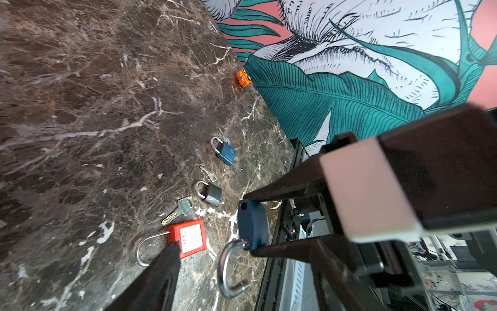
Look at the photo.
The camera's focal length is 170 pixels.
If the large blue padlock at (x=252, y=223) were moved to exactly where the key at (x=178, y=211) is, would it look smaller in the photo?
yes

If an editor dragged the two together until they overlapped, respecting occlusion by depth, which of the key at (x=178, y=211) or the large blue padlock at (x=252, y=223) would stay fully visible?
the large blue padlock

